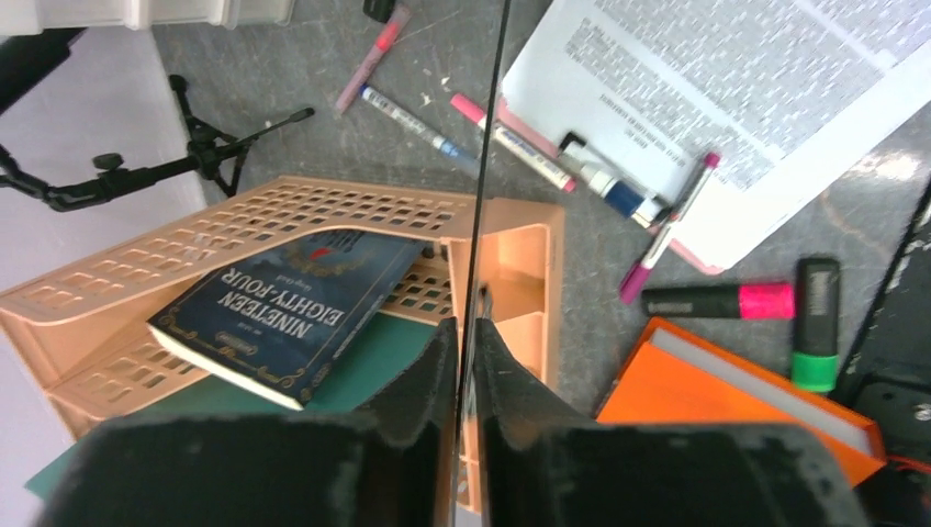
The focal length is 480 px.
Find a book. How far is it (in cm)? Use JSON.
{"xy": [686, 383], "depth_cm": 36.6}
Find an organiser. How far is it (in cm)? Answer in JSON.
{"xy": [76, 313], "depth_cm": 29.5}
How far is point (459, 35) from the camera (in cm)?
37.0
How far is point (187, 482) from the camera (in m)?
0.032
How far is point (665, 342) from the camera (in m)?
0.378
